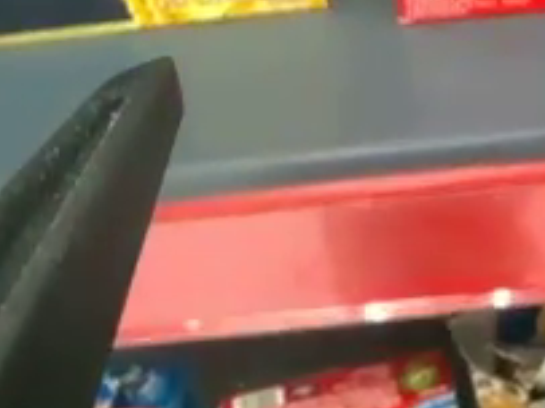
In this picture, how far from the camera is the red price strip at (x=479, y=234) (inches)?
around 9.6 inches
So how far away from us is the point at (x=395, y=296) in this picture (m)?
around 0.257 meters
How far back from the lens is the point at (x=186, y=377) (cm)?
around 62.6 centimeters
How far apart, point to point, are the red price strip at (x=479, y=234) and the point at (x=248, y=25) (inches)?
around 4.5 inches
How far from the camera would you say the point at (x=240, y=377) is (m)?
around 0.618 meters
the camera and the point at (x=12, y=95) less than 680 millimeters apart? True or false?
true
